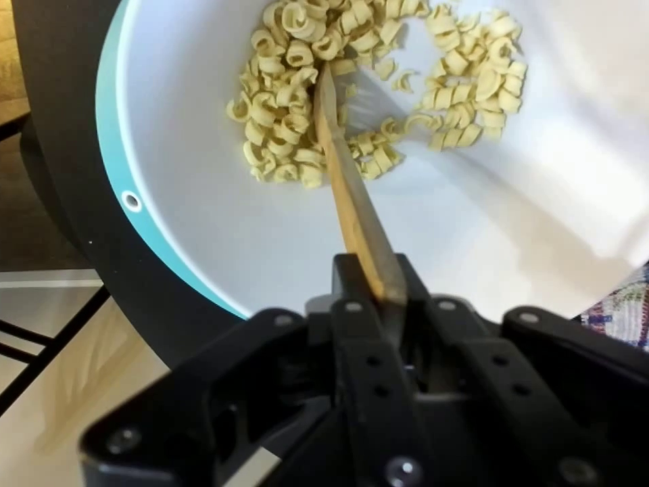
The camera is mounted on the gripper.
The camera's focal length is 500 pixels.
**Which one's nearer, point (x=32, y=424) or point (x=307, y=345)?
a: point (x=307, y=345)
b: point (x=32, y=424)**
a

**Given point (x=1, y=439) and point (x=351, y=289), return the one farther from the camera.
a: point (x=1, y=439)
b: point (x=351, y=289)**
a

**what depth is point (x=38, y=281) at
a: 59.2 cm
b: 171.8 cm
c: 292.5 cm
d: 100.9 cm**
b

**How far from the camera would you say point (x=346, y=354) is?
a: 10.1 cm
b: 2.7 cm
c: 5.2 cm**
a

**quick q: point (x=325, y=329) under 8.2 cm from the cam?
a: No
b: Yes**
a

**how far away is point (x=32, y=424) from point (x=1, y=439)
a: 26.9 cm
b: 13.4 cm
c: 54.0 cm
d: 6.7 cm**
d

